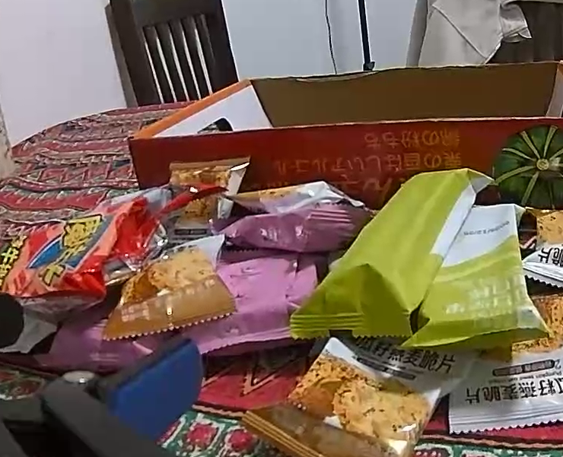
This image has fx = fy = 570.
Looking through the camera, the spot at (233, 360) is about 0.26 m away.
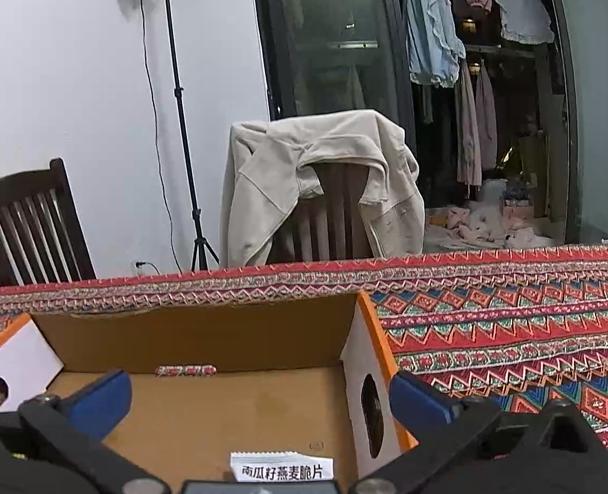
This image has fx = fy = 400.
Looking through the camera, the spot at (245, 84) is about 1.70 m away.
